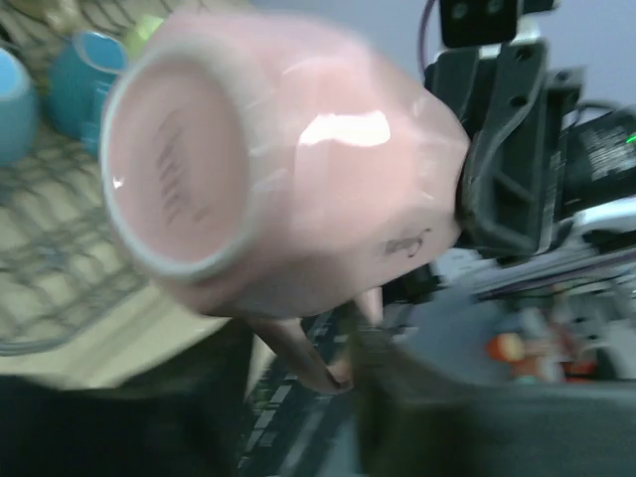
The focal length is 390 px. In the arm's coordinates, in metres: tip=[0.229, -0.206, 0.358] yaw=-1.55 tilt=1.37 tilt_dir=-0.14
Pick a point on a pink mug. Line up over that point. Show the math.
Pink mug: at (281, 169)
Where the gripper would land: (105, 391)
Error right in the picture ≈ -0.052 m, ignoring height (the point only appears right of the landing spot because of the viewpoint)
Error up in the picture ≈ -0.002 m
Picture right, in the arm's axes = (cos(yaw), sin(yaw)) = (cos(-1.55), sin(-1.55)) = (0.021, -1.000)
Picture up, in the arm's axes = (-sin(yaw), cos(yaw)) = (1.000, 0.021)
Move = error right × picture right + error up × picture up = -0.052 × (0.021, -1.000) + (-0.002) × (1.000, 0.021) = (-0.003, 0.052) m
Goal = tip + move = (0.229, -0.206) + (-0.003, 0.052) = (0.226, -0.154) m
Distance to move = √((-0.003)² + 0.052²) = 0.052 m
Lined up before moving (within 0.02 m)? 0.052 ≥ 0.02, so no
